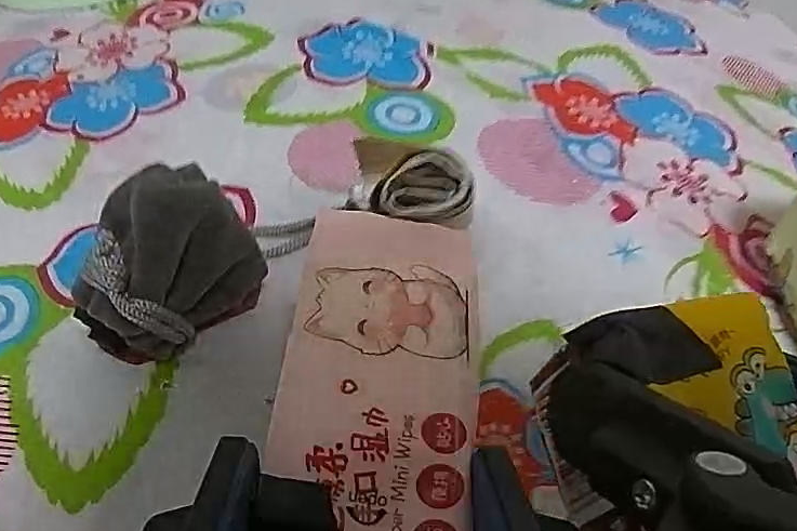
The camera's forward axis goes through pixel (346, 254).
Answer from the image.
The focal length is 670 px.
### Compute the position of the grey balled sock relative to the camera in cm. Axis convention: x right, y up, z backward.
(-5.6, 0.3, -18.8)

